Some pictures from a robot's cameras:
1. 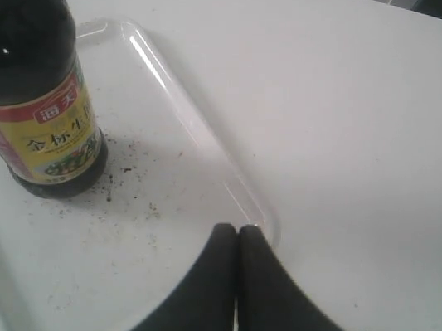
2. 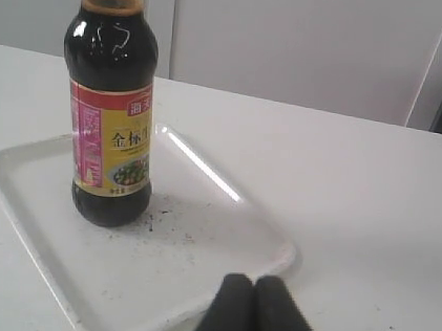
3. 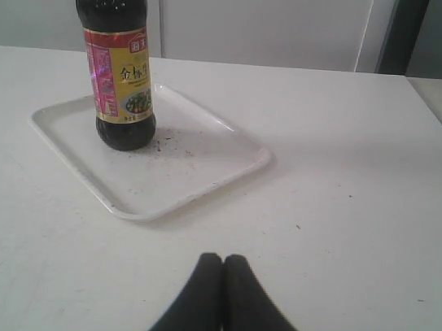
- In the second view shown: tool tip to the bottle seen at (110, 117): 28.7 cm.
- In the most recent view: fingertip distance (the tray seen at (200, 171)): 31.3 cm.
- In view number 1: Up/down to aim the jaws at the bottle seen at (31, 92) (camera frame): Up.
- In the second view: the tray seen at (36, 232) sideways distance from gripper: Left 17.4 cm.
